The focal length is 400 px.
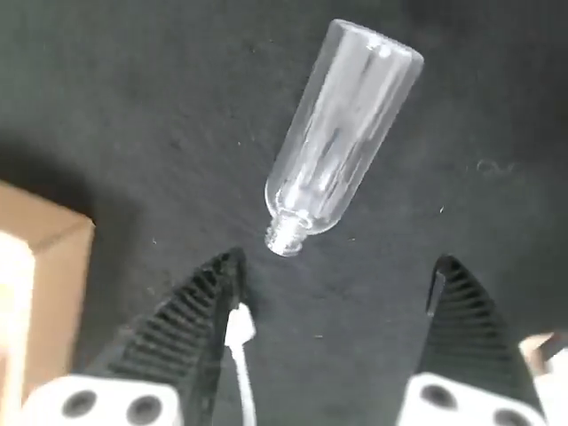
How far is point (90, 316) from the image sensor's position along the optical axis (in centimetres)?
29.5

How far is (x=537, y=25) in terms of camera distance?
0.169 m

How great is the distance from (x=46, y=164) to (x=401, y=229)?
220 mm

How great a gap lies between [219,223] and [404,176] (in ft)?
0.356

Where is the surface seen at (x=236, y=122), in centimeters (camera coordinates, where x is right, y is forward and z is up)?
(-2.3, 21.7, 4.6)

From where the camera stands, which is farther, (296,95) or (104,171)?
(104,171)

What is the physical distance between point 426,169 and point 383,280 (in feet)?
0.222

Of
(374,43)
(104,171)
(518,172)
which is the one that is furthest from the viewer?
(104,171)

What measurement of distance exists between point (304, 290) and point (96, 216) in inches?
5.59

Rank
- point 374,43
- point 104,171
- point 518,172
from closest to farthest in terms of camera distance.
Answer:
point 374,43 → point 518,172 → point 104,171

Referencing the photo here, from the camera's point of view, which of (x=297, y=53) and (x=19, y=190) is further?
(x=19, y=190)

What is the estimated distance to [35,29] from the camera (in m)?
0.226

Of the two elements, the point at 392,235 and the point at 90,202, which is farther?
the point at 90,202

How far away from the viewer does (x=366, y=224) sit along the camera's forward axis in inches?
8.64

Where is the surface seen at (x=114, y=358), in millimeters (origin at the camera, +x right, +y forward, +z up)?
(-35, 86, -32)

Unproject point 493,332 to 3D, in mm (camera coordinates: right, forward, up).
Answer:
(47, 89, -27)

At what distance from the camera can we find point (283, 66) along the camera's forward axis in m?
0.201

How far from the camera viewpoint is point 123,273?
0.896 feet

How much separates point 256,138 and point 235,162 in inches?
0.76

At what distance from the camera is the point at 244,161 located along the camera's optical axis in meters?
0.224

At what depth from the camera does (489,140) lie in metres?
0.190

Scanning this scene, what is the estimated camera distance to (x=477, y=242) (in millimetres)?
208

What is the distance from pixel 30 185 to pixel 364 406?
26.1cm
